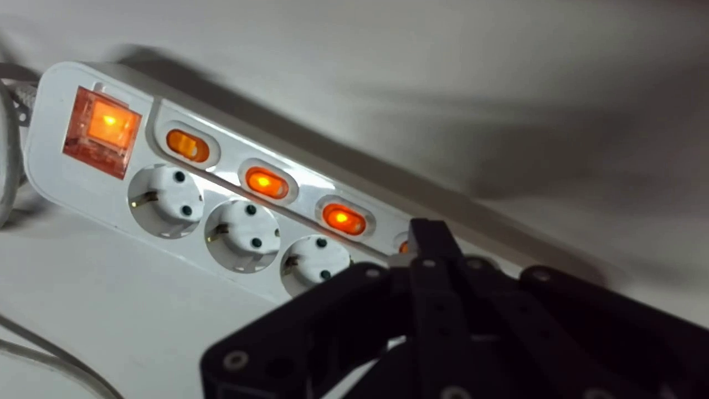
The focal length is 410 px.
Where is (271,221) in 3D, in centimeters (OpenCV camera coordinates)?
(-4.6, 1.1, 21.8)

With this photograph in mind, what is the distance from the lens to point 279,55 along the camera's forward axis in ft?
0.710

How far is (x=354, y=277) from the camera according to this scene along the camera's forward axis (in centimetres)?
11.8

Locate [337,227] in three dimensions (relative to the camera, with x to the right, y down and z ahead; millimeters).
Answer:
(-10, 13, 202)

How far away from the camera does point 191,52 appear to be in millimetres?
220

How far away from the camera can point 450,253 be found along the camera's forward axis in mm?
138

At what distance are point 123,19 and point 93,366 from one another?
230mm

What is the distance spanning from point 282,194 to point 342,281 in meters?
0.094

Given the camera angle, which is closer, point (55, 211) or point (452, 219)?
point (452, 219)

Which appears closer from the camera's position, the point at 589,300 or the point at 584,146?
the point at 589,300

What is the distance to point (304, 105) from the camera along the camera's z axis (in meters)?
0.222

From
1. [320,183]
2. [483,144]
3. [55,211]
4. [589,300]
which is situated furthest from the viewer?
[55,211]

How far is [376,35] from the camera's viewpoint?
20.9 centimetres

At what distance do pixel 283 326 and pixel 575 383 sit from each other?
0.061 m

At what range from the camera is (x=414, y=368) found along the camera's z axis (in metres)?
0.085

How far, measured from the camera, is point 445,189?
228mm

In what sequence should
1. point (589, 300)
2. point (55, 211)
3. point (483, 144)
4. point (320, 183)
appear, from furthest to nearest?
1. point (55, 211)
2. point (483, 144)
3. point (320, 183)
4. point (589, 300)

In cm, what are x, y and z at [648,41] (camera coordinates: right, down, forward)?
(14.2, -7.8, 19.8)

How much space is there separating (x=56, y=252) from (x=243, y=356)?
243 mm

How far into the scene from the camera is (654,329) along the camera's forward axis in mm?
98

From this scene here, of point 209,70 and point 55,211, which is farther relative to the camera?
point 55,211

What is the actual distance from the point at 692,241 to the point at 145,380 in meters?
0.351

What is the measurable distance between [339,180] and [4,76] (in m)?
0.206
